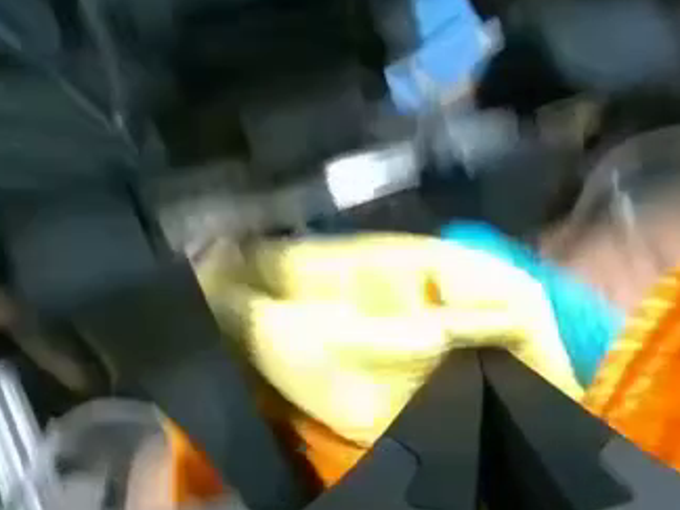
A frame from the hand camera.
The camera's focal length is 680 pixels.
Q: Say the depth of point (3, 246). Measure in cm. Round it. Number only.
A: 11
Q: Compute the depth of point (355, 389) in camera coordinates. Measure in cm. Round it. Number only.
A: 11
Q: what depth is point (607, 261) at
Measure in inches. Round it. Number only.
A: 11
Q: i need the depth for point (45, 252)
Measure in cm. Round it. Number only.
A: 11
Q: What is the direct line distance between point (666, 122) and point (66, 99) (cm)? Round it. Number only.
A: 28
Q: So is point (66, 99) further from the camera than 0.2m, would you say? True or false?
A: False.
